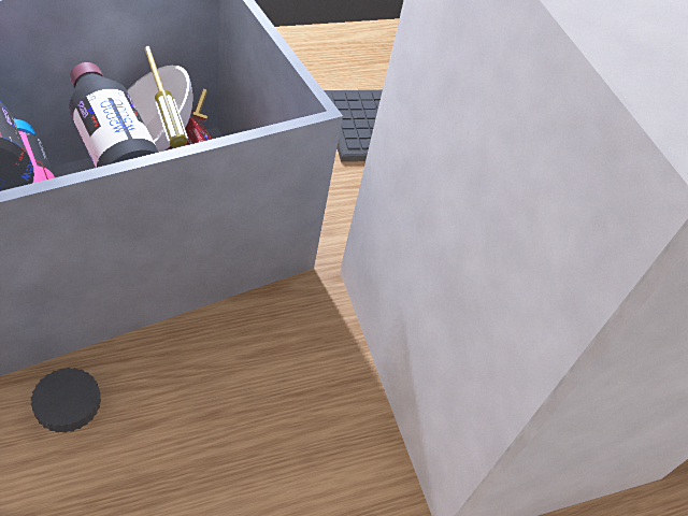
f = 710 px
The camera is separated from the bottle at [106, 117] by 652 mm.
The cap at [66, 400] lies at a distance from the screwdriver at [168, 110] of about 285 mm.
The cap at [66, 400] lies at roughly 641 mm from the camera.
